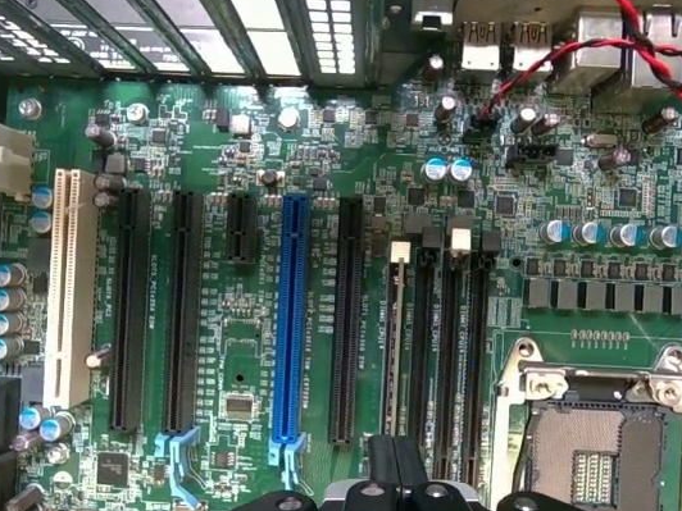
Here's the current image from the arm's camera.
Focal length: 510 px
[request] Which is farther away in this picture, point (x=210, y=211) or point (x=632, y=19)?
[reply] point (x=210, y=211)
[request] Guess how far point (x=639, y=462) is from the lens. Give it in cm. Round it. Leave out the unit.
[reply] 18
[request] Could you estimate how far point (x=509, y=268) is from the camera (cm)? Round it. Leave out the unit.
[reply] 19
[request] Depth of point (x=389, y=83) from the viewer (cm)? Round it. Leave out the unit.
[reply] 19
